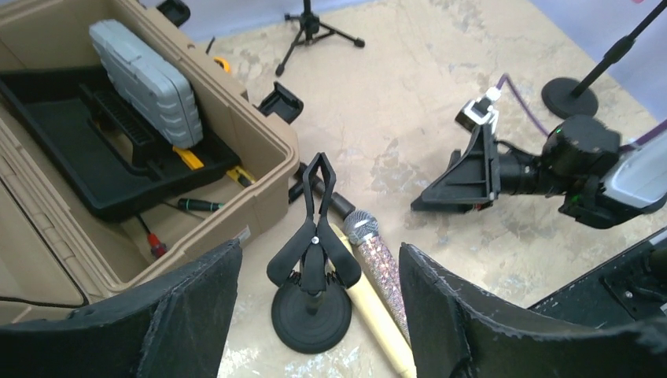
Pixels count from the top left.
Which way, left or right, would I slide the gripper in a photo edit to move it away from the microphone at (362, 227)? Left.
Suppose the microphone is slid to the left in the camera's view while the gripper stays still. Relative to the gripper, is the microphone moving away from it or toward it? Toward it.
